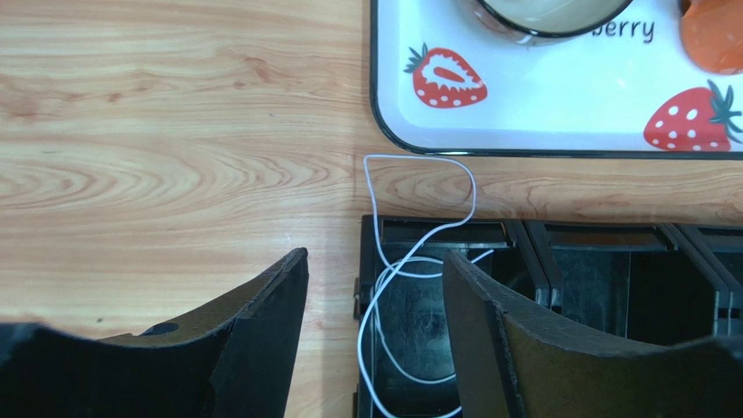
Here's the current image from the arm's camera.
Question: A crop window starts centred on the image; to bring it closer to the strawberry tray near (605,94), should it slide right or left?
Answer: right

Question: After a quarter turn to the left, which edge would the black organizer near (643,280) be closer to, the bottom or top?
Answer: top

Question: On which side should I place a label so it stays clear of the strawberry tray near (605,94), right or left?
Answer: left

